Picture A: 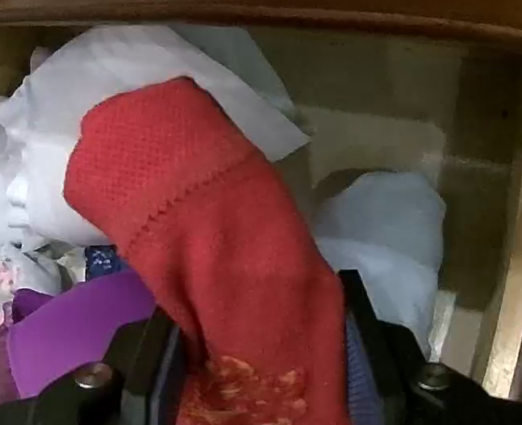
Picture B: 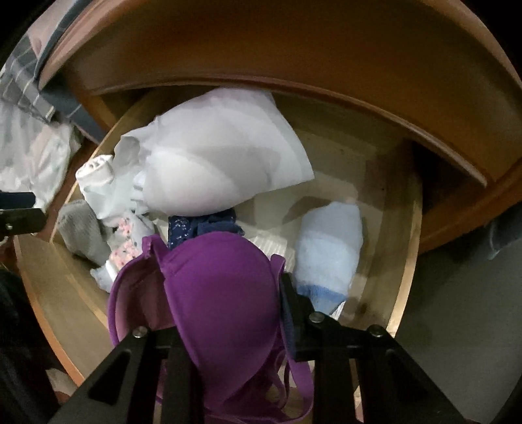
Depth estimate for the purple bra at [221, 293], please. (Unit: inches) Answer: About 3.3 in.
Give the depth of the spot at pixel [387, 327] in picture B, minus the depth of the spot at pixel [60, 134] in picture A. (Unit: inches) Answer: -3.7 in.
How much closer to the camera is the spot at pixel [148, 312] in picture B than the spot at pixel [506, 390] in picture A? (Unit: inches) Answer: 2.0 in.
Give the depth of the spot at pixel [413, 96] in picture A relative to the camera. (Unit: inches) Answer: About 10.7 in.
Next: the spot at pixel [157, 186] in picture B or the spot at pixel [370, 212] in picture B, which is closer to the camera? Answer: The spot at pixel [157, 186] in picture B.
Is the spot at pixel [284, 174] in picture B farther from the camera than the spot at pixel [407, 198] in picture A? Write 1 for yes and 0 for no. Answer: 0
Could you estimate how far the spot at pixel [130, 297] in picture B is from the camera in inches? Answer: About 3.4 in.
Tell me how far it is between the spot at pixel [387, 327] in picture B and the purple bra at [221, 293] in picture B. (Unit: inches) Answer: About 4.5 in.
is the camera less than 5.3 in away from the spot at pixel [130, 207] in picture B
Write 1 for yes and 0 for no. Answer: 0
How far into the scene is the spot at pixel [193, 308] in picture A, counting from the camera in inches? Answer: About 4.0 in.
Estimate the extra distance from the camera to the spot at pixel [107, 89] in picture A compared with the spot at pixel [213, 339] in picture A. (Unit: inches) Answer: About 3.3 in.
